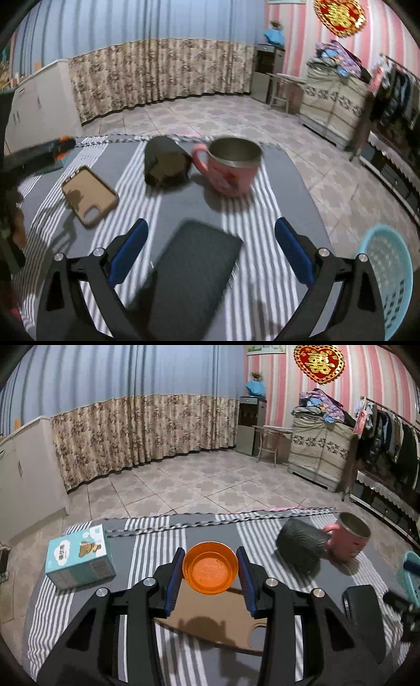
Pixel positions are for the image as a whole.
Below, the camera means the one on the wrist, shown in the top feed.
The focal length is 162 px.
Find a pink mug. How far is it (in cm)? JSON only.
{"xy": [230, 168], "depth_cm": 19.3}
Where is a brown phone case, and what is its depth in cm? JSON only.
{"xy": [89, 196], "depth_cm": 21.5}
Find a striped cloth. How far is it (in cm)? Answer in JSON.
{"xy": [252, 236], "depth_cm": 19.1}
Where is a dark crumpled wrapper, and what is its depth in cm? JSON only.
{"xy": [165, 162], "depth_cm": 22.8}
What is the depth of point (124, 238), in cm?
7.7
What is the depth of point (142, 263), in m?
0.154
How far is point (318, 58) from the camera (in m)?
1.213
